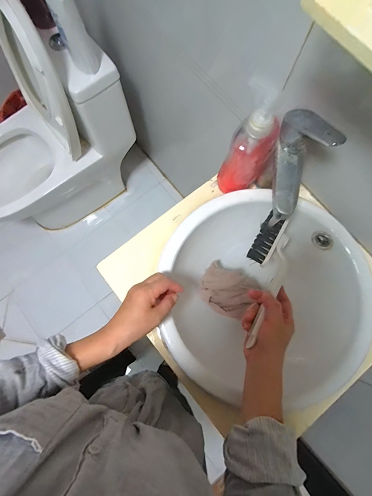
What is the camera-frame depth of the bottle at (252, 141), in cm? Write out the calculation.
Edge pixels: (262, 77), (222, 193)
True span across the line of sight ≈ 20.4 cm
Apparent span = √((262 - 222)² + (193 - 77)²) = 123 px
Focal length ≈ 270 px
Depth = focal length · true span / apparent span = 270 · 20.4 / 123 = 44.8 cm
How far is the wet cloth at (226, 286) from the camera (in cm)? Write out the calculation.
Edge pixels: (204, 272), (251, 303)
True span across the line of sight ≈ 11.0 cm
Apparent span = √((251 - 204)² + (303 - 272)²) = 56 px
Depth = focal length · true span / apparent span = 270 · 11.0 / 56 = 53.0 cm
